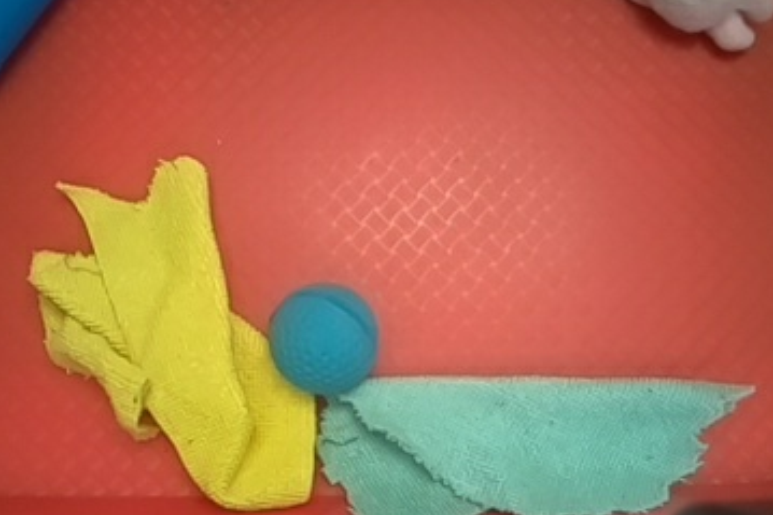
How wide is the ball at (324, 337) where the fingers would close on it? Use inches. roughly 1.6 in
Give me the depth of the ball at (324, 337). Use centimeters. Estimated at 25.8 cm.
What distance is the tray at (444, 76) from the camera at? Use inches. 11.9 in.
